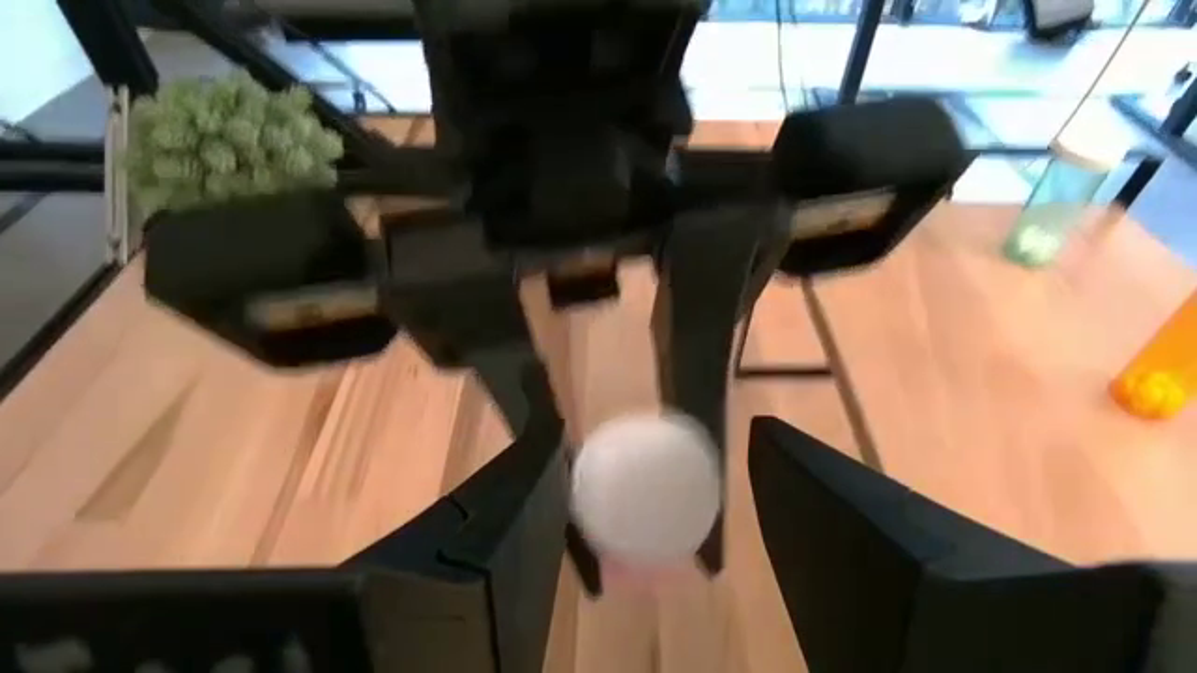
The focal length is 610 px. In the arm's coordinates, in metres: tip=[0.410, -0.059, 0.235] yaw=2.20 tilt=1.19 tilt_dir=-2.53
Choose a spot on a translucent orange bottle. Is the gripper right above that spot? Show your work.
Translucent orange bottle: pixel (1153, 386)
Going straight down, the gripper lands at: (667, 439)
Gap right in the image ≈ 0.202 m
Gap up in the image ≈ 0.090 m
Image right, in the arm's axes = (cos(yaw), sin(yaw)) = (cos(2.20), sin(2.20)) = (-0.589, 0.808)
Image up, in the arm's axes = (-sin(yaw), cos(yaw)) = (-0.808, -0.589)
Move = gap right × image right + gap up × image up = 0.202 × (-0.589, 0.808) + 0.090 × (-0.808, -0.589) = (-0.192, 0.110) m
Goal = tip + move = (0.410, -0.059) + (-0.192, 0.110) = (0.218, 0.051) m
Length of the move = √((-0.192)² + 0.110²) = 0.221 m
Lined up (within 0.02 m)? 0.221 ≥ 0.02, so no
